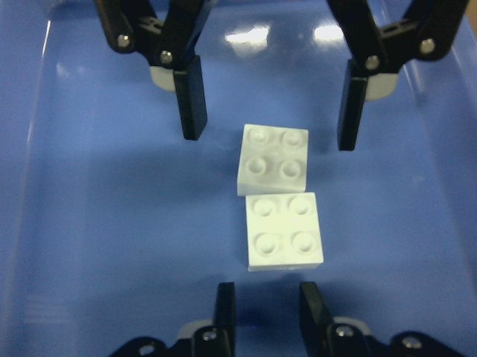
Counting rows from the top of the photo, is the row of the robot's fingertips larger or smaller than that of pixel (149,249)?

The row number is larger for the robot's fingertips.

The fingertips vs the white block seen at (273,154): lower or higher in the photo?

In the photo, the fingertips appear lower than the white block seen at (273,154).

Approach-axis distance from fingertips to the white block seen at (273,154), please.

0.9 cm ahead.

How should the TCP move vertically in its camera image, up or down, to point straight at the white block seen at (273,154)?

Direction: up.

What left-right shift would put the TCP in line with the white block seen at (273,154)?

That's 0.3 cm right.

